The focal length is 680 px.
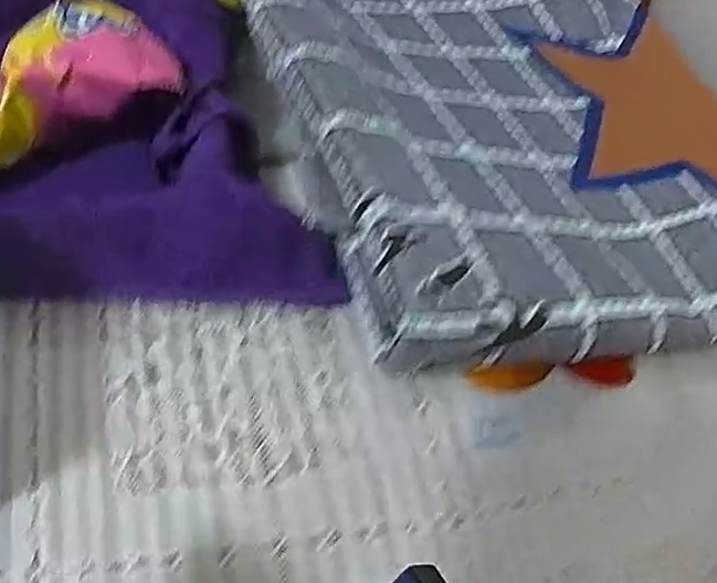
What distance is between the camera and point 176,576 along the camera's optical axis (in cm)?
16.6

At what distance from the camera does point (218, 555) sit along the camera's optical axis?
173mm

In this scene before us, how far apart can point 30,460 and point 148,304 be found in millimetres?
70

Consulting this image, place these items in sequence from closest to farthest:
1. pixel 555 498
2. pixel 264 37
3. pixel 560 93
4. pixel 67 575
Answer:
pixel 67 575 → pixel 555 498 → pixel 264 37 → pixel 560 93

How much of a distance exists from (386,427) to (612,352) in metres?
0.093

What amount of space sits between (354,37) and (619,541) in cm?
23.9

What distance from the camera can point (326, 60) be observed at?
0.858 ft

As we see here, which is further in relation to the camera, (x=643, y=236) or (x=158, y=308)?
(x=643, y=236)

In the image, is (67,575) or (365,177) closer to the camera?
(67,575)

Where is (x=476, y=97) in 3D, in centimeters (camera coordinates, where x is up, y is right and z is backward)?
(9.2, 6.0, -31.5)

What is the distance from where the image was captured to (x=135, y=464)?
7.35 inches

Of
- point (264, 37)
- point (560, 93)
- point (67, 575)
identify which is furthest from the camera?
point (560, 93)

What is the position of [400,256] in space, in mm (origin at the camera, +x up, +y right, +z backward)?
(11, 13, -212)

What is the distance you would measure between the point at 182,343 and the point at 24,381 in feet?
0.176

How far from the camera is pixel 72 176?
0.836 feet

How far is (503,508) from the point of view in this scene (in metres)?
0.203

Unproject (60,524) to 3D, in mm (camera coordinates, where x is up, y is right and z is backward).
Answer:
(-65, -82, -168)

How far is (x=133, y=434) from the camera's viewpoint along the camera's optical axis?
0.633ft

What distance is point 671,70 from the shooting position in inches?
13.96

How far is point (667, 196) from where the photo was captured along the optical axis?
299mm

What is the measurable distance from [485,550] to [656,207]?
184 millimetres

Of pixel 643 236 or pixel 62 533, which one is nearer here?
pixel 62 533

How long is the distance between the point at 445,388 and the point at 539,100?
7.06 inches
